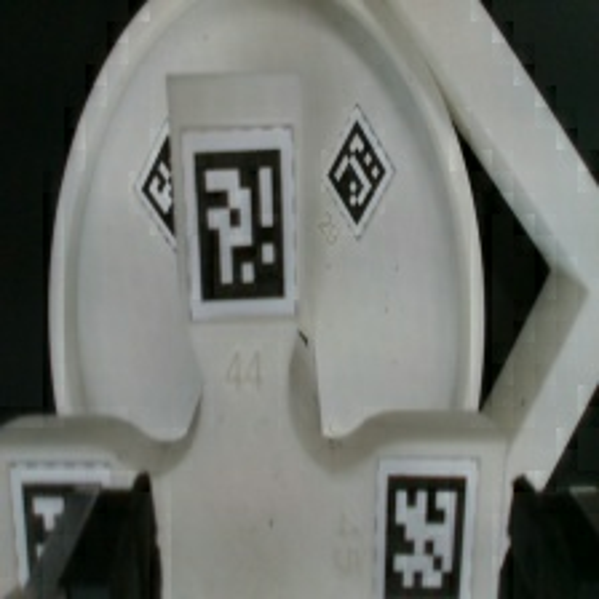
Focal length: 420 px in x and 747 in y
For the log: distance between the spot at pixel (124, 378) and the disc at pixel (402, 295)?
=> Approximately 14.1 cm.
Estimate how far from the lens the spot at pixel (520, 431) is.
=> Approximately 19.4 cm.
Are the camera and the disc at pixel (402, 295) less than 9 cm apart?
=> No.
which of the spot at pixel (284, 89) and the spot at pixel (124, 378) does the camera see from farther away
=> The spot at pixel (124, 378).
Tell me the distance from the viewpoint to the spot at pixel (437, 445).
=> Approximately 10.6 cm.
The spot at pixel (135, 415) and the spot at pixel (271, 239): distance?
=> Approximately 14.6 cm.
